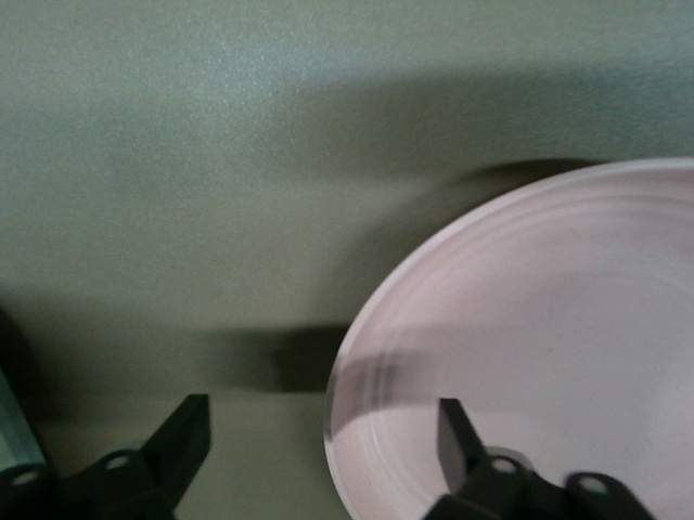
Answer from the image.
Query: Relative to my fingertips, how far to the side is the pink plate at (543, 311)?
Result: right: 8.3 centimetres
Query: depth of the pink plate at (543, 311)
Result: roughly 15.7 centimetres
Query: To aim at the pink plate at (543, 311), must I shift up or down in what my camera sees?
Result: up
